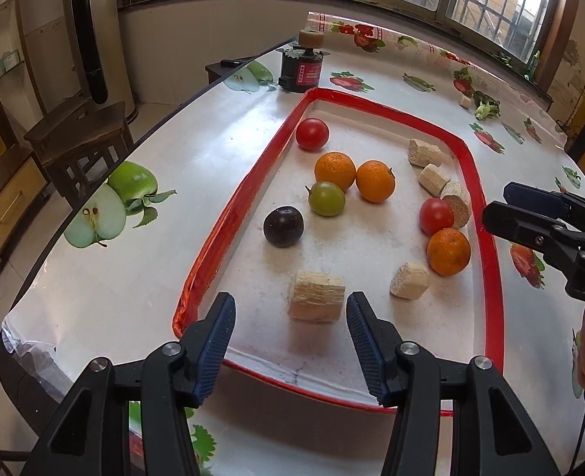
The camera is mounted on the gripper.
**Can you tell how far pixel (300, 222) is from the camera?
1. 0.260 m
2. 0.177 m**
2

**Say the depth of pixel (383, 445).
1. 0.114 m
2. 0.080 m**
1

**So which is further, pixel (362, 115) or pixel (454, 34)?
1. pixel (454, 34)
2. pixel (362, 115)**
1

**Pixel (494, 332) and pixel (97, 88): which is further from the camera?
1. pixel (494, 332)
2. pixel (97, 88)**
2

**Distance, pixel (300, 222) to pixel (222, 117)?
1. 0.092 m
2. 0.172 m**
2

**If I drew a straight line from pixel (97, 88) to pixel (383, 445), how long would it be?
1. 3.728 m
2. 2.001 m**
2

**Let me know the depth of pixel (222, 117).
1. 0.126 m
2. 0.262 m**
2

